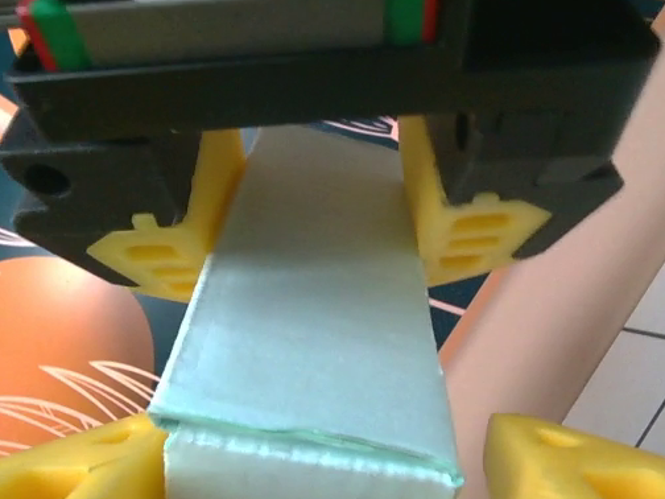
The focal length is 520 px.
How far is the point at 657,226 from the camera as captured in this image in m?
0.47

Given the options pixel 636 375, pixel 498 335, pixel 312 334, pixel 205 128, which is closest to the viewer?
pixel 205 128

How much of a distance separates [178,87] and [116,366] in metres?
0.50

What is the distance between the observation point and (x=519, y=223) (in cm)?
8.4

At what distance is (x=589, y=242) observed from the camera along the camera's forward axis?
0.48m

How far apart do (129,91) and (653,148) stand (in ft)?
1.77

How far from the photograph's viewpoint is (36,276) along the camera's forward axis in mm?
499

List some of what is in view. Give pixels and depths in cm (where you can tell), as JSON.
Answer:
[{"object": "red band", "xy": [38, 37]}, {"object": "box", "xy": [310, 325], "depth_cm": 8.1}]

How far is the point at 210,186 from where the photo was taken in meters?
0.09

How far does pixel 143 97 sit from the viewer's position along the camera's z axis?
0.05 metres

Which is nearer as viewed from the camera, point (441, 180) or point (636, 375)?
point (441, 180)

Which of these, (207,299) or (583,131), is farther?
(207,299)

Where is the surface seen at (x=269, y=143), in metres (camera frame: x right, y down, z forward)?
(-0.014, -0.024, 0.120)

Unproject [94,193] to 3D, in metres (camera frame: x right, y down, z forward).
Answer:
(-0.032, -0.008, 0.069)

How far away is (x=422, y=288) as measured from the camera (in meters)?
0.09

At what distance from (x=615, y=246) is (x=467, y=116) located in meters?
0.48

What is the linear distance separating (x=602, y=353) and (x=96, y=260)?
0.47 metres

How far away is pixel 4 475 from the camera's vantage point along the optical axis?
68 millimetres
